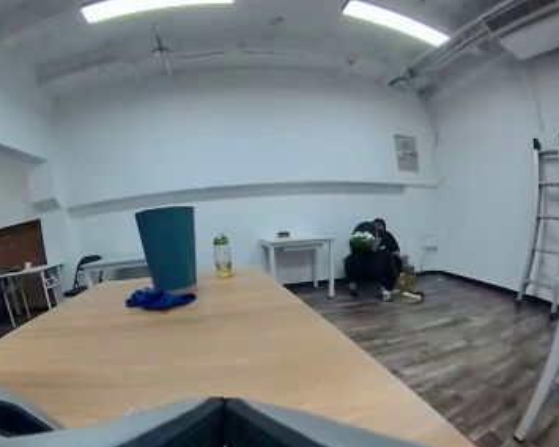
Compute the depth of point x=14, y=332 in camera coordinates. In m, please.
0.3

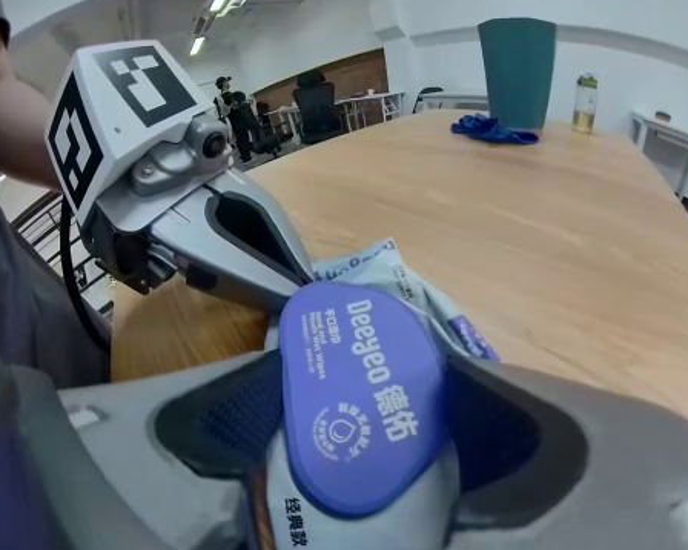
Compute the depth of point x=438, y=88 in camera coordinates. In m, please.
2.1

